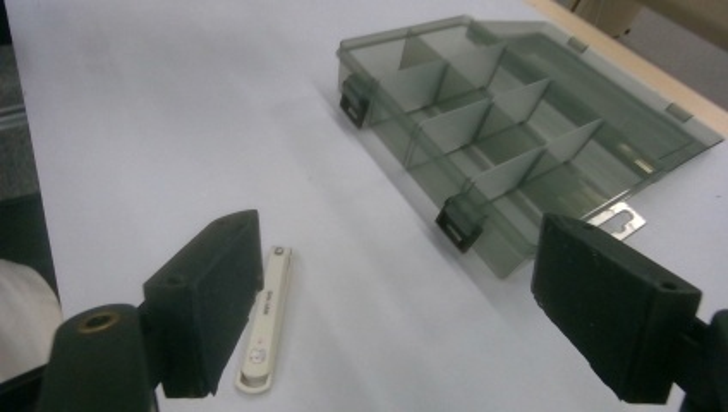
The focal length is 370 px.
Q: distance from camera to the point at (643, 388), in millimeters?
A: Roughly 67 mm.
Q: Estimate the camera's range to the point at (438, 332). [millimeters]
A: Roughly 195 mm.
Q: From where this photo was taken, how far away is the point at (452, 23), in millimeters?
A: Roughly 318 mm.
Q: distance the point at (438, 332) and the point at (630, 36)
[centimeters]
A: Roughly 241.7 cm.
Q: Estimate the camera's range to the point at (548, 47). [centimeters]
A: Roughly 38.2 cm.
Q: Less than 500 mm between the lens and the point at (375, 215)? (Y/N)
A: Y.
